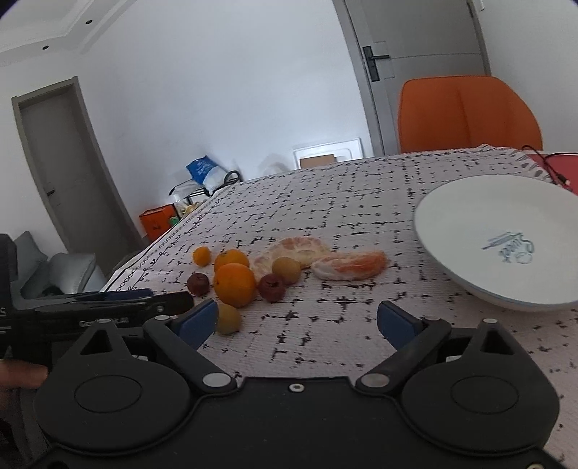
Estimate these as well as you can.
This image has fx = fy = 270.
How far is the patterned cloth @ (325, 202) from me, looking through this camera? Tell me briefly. Depth: 0.387 meters.
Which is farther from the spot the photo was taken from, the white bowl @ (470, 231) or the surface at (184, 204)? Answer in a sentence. The surface at (184, 204) is the farther one.
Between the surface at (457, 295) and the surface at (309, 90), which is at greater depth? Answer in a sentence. The surface at (309, 90) is more distant.
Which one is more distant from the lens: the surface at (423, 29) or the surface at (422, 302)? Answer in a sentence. It's the surface at (423, 29).
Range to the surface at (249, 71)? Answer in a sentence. It's 1.576 meters away.
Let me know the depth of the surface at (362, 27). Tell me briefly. 1.231 meters from the camera.
